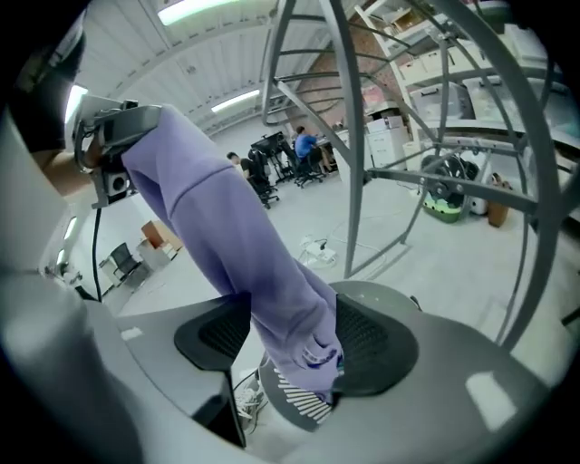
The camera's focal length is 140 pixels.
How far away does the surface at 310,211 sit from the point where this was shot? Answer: 1.58 m
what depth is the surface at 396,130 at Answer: 1.22 m
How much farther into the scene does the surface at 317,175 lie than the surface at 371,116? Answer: 1.46 m
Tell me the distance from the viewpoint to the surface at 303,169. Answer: 2.63 m
